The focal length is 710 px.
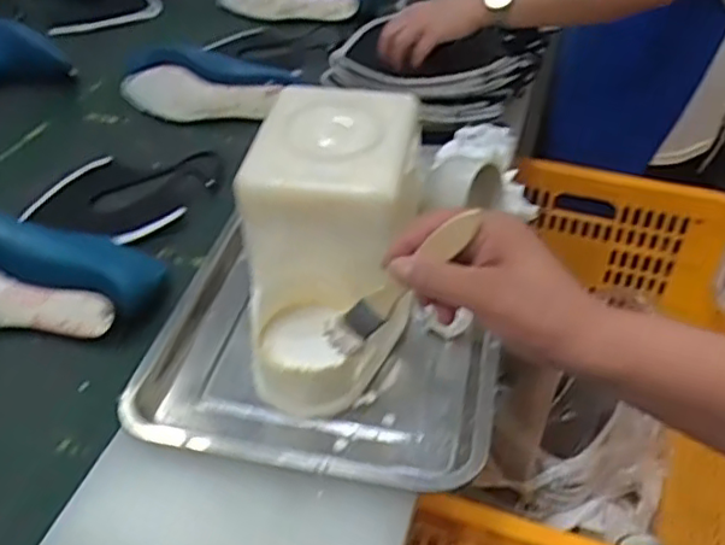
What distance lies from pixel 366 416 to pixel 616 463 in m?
0.546

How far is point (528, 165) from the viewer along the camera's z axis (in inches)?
42.79

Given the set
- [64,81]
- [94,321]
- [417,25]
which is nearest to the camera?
[94,321]

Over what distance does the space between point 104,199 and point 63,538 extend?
504 millimetres

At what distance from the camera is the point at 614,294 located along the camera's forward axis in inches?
46.12

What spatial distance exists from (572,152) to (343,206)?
743 mm

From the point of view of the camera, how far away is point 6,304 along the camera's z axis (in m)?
0.727

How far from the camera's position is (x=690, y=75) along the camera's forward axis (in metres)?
1.017

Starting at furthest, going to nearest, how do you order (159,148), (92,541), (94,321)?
(159,148) > (94,321) > (92,541)

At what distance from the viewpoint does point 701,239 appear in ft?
3.496

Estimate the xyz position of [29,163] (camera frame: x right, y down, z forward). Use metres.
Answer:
(-0.473, -0.155, 1.013)

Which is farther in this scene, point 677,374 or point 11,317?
point 11,317

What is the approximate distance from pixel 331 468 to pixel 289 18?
1098 millimetres

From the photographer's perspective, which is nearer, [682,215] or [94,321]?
[94,321]

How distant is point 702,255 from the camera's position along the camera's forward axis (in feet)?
3.571

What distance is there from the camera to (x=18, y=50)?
1112 millimetres

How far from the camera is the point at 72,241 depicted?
2.491 ft

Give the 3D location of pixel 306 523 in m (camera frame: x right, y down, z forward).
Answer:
(-0.040, 0.179, 0.508)

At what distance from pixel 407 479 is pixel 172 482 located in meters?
0.176

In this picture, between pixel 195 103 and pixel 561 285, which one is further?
pixel 195 103

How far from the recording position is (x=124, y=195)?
90.5 centimetres

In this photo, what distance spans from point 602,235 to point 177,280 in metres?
0.687

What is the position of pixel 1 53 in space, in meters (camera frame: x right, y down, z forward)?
(-0.556, -0.337, 1.098)
